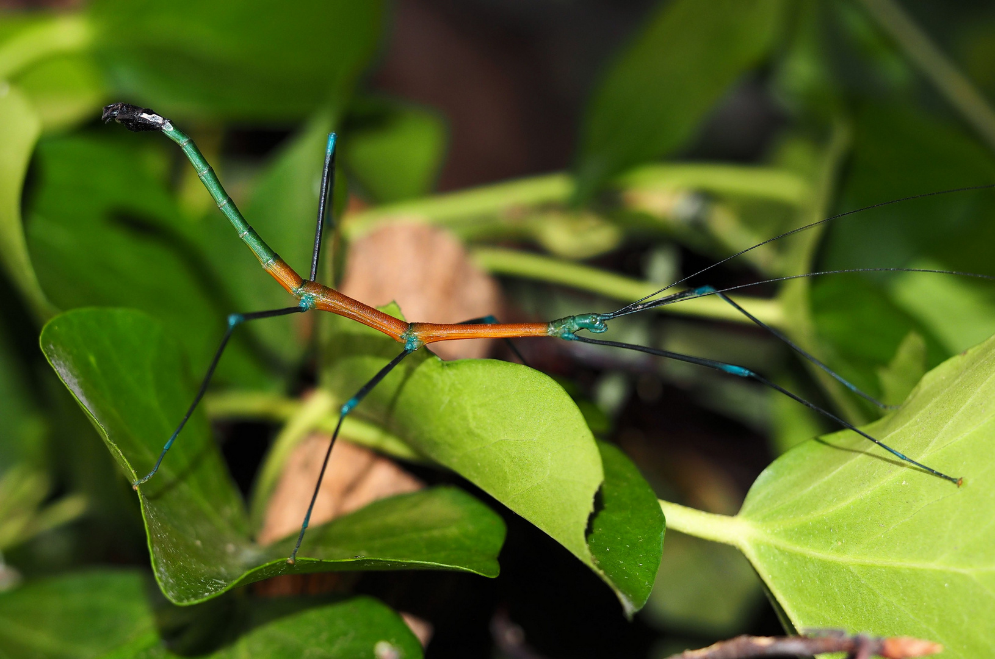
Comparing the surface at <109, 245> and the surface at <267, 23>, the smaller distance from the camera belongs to the surface at <109, 245>.
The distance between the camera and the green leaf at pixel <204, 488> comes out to 4.1 inches.
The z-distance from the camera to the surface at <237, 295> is 5.3 inches.
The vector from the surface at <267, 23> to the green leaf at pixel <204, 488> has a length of 3.0 inches.
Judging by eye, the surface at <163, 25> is 5.5 inches from the camera.
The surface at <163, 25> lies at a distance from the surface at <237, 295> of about 1.7 inches.
